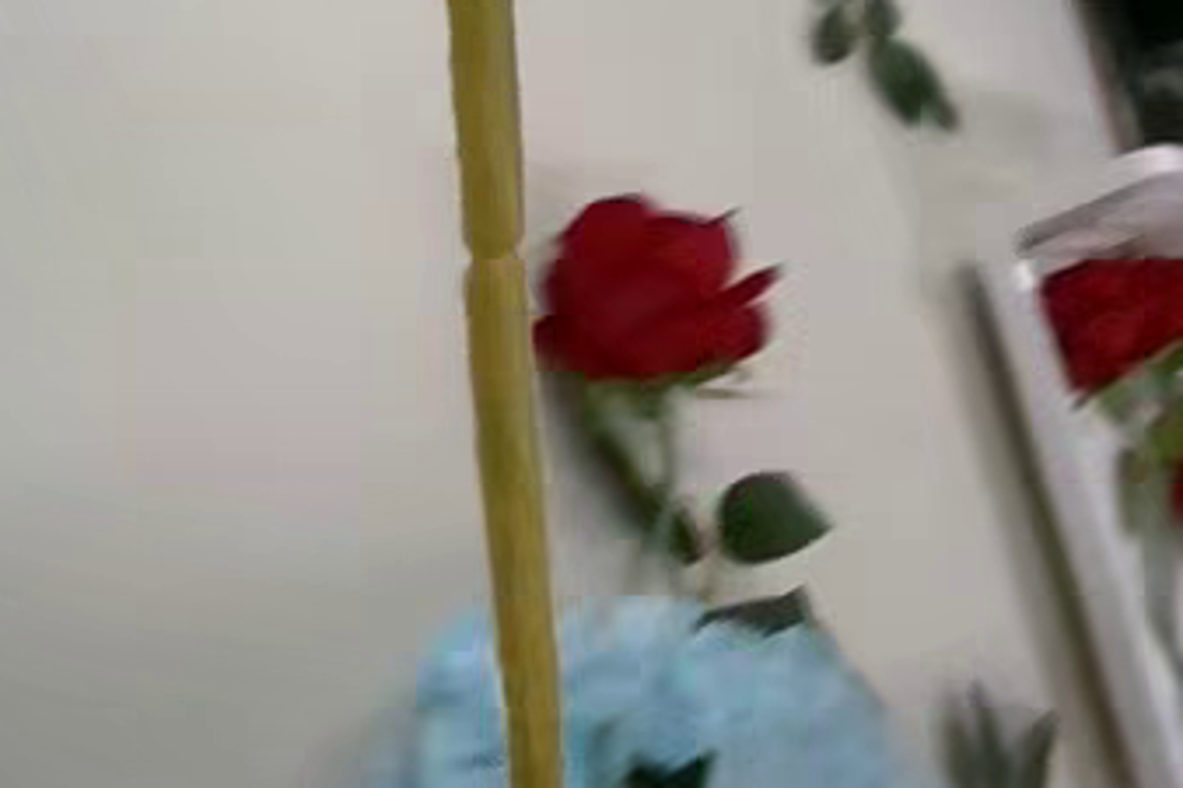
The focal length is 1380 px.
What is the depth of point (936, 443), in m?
0.694
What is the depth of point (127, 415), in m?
0.374
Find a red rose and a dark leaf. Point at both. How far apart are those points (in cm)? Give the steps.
Red rose: pixel (617, 285), depth: about 47.4 cm
Dark leaf: pixel (771, 513), depth: about 49.0 cm
Difference across the image: about 9.9 cm
Depth difference = 49.0 - 47.4 = 1.6 cm
Straight-line distance = sqrt(difference across the image^2 + depth difference^2) = sqrt(9.9^2 + 1.6^2) = 10.0 cm
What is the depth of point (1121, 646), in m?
0.699
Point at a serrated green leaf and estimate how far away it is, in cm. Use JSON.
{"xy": [834, 36], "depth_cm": 74.0}
